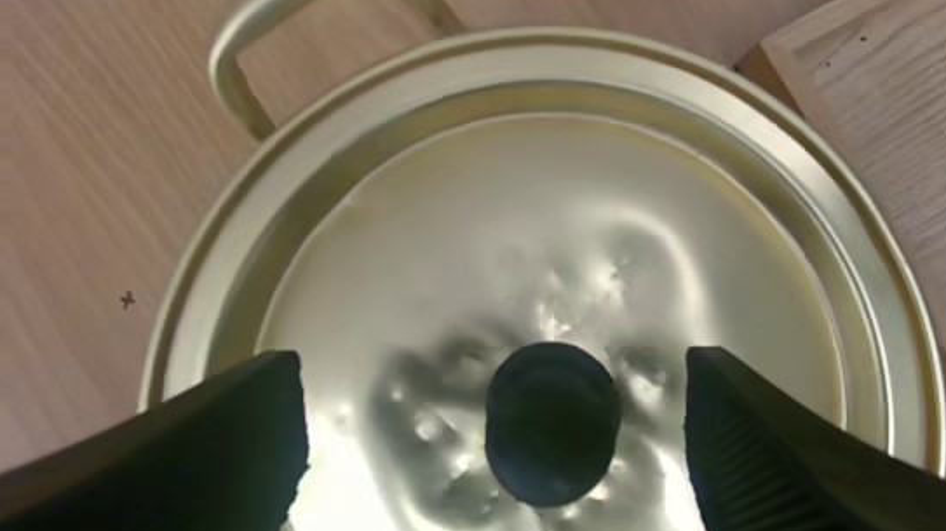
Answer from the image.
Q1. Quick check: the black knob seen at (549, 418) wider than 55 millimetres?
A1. Nope.

